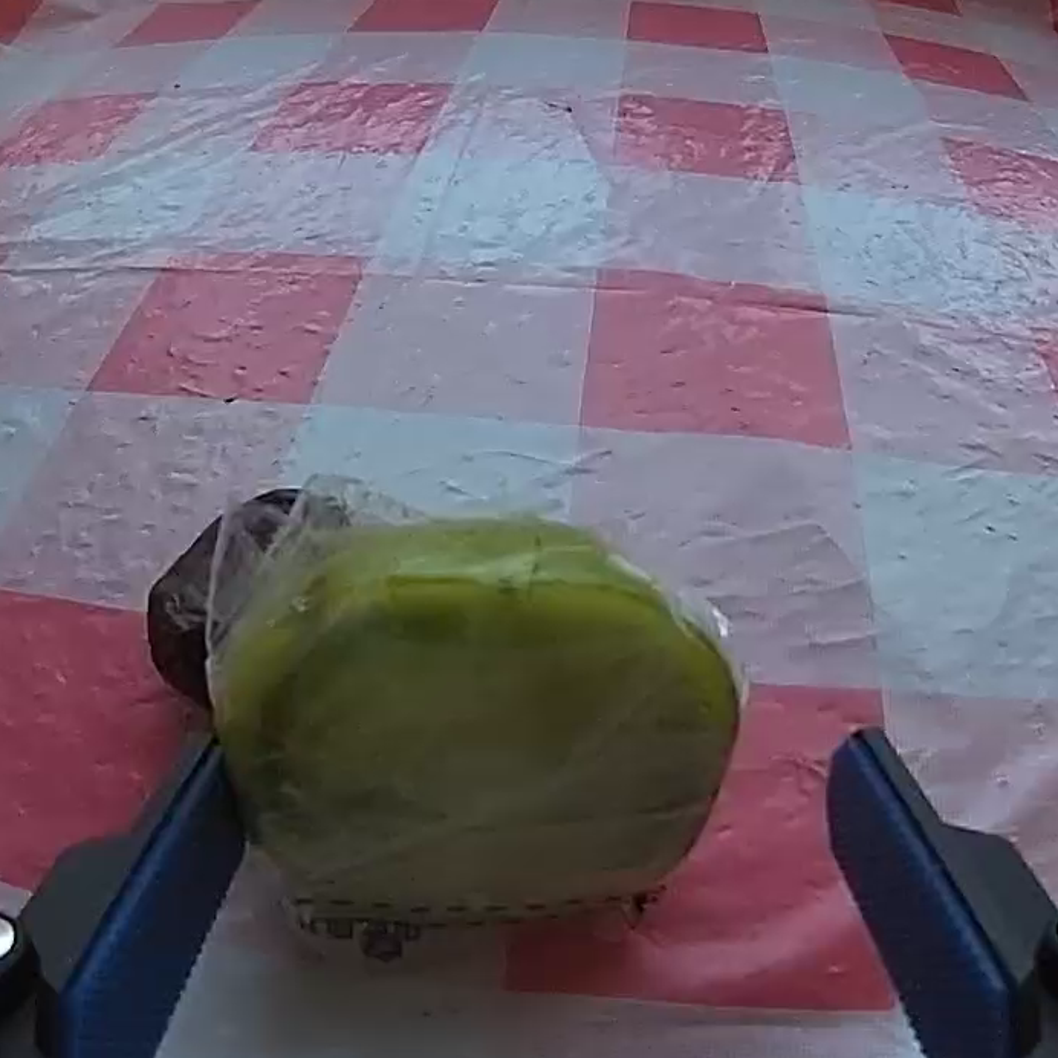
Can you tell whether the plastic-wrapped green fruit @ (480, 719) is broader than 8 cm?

no

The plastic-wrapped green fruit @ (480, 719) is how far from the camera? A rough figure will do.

around 10 cm

